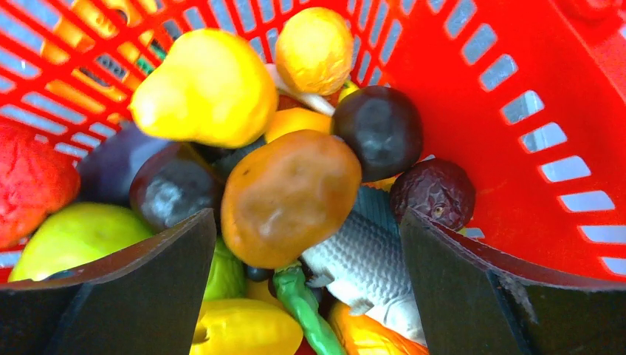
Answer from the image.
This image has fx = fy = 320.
Input: Which lies at a smaller distance from the gripper's fingertips, the red lumpy fruit at (433, 190) or the brown fruit at (294, 180)?
Output: the brown fruit
Input: Is the gripper situated to the left of the green apple at (90, 229)? Yes or no?
Output: no
Input: Does the grey fish at (355, 262) lie to the left of the gripper? Yes or no?
Output: no
Input: Does the brown fruit at (294, 180) need to move down or up in the image so that it reaches the grey fish at (355, 262)?
Output: down
